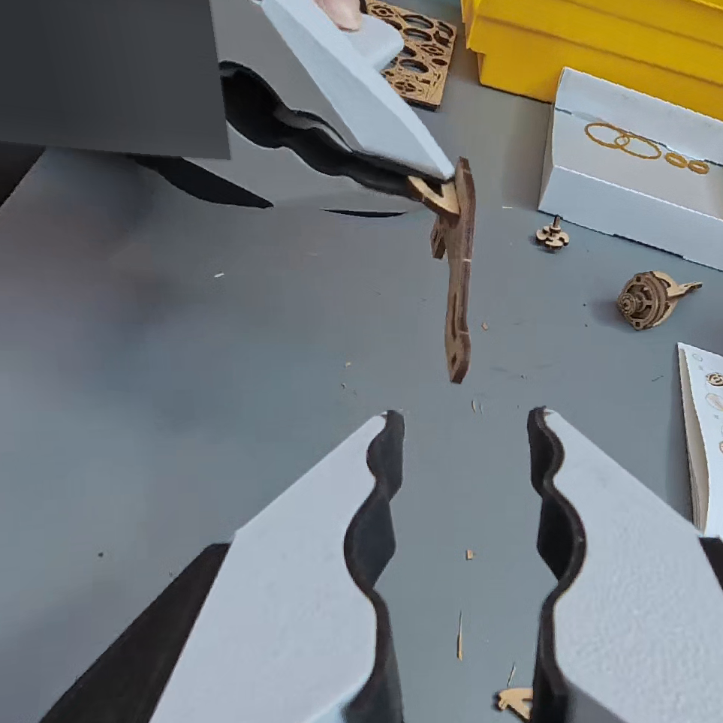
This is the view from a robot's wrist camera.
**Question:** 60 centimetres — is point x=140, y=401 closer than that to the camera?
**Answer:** Yes.

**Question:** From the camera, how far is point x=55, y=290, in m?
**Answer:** 0.312 metres.

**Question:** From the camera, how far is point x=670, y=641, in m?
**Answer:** 0.065 metres.

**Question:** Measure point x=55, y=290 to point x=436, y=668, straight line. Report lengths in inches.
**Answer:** 9.3 inches.

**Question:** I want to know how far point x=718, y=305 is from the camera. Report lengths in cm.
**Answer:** 38.1 centimetres.

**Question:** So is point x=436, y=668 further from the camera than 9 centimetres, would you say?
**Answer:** Yes.

